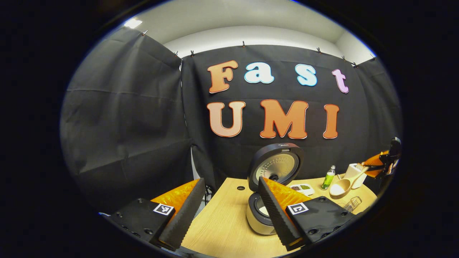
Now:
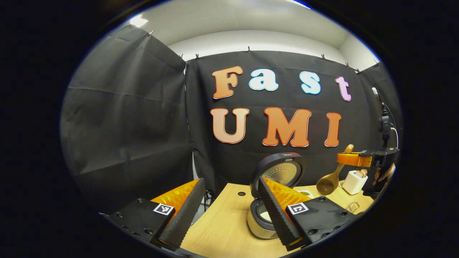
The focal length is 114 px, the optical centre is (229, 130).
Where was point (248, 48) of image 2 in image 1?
[242, 42]
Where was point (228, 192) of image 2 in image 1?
[228, 186]
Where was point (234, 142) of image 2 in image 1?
[232, 135]
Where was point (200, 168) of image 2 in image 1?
[199, 163]
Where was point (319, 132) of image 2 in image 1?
[317, 124]
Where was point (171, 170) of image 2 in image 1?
[170, 166]
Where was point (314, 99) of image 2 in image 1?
[310, 90]
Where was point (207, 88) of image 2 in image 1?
[202, 83]
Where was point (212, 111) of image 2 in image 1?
[208, 105]
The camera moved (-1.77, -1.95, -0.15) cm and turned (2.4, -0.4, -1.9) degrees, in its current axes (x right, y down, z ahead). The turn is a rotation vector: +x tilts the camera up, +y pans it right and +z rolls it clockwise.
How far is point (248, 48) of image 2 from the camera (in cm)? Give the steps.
In image 1: (242, 42)
Lens distortion: too large to triangulate
Estimated depth ≈ 84.5 cm
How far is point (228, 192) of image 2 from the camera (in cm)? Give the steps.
In image 1: (228, 186)
Lens distortion: too large to triangulate
Estimated depth ≈ 75.0 cm
